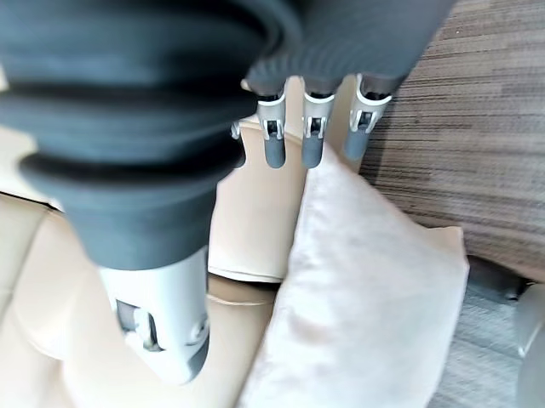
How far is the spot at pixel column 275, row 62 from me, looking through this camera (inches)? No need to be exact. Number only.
3

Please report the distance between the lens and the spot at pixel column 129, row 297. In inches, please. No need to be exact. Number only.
3

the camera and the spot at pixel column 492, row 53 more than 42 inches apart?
No.

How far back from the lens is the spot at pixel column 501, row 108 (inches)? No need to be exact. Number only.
20

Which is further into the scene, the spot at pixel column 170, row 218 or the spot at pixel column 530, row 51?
spot at pixel column 530, row 51

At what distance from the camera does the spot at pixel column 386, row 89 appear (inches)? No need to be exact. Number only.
4

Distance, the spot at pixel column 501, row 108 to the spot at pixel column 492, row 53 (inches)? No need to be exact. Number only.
5

